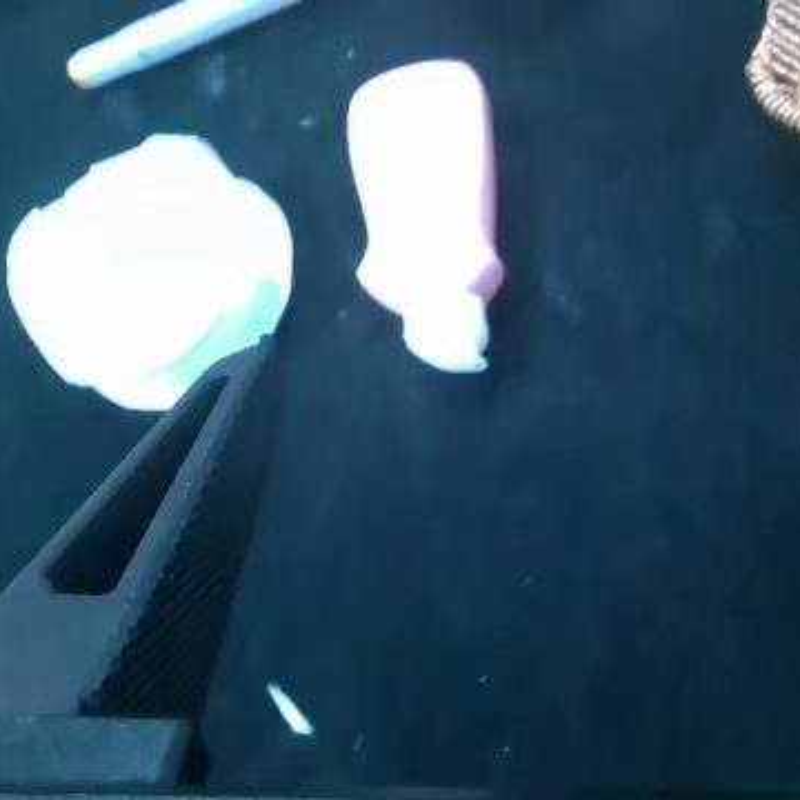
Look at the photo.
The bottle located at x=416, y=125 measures 4.7 cm across.
